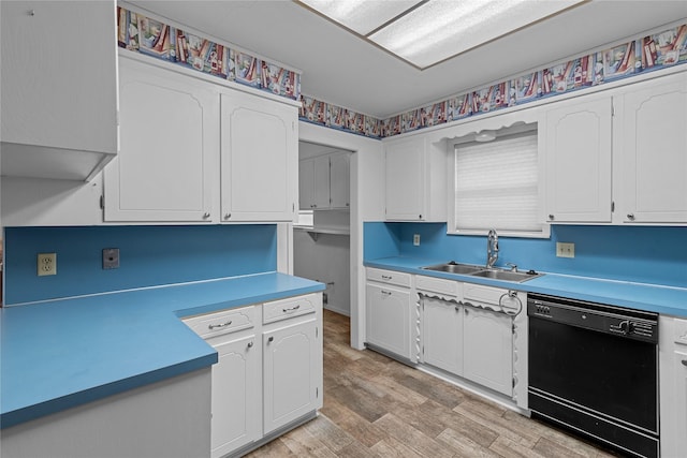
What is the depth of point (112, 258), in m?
1.90
